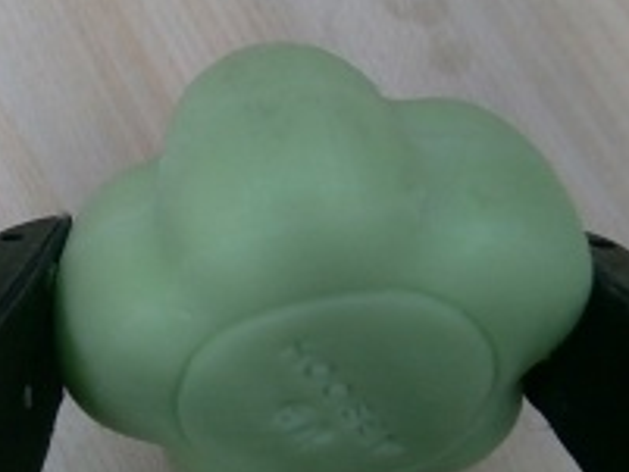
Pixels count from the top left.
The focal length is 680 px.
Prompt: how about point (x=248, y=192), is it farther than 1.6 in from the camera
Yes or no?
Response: Yes

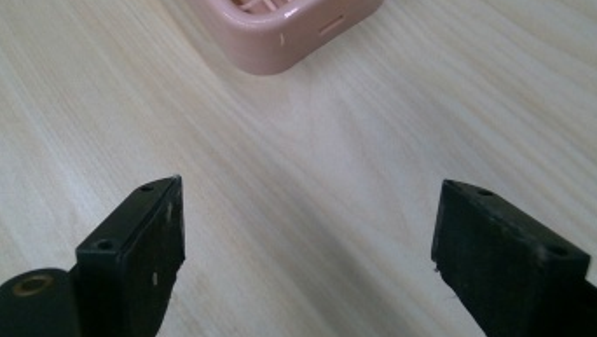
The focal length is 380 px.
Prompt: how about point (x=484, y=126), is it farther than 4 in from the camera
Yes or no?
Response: Yes

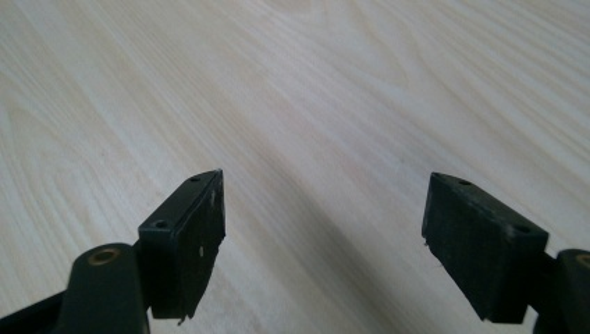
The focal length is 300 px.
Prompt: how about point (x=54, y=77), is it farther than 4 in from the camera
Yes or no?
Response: Yes

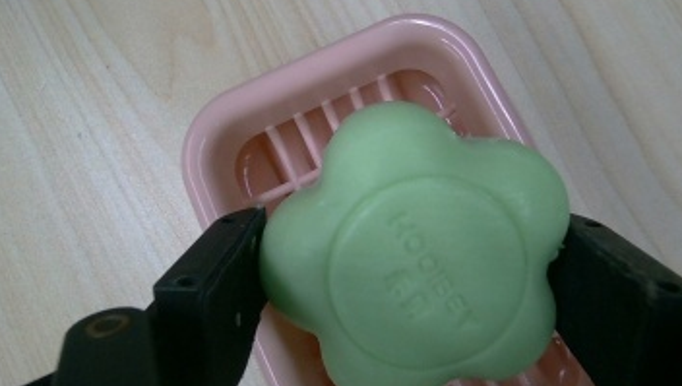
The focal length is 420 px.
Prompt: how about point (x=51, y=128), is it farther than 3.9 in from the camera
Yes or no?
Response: Yes

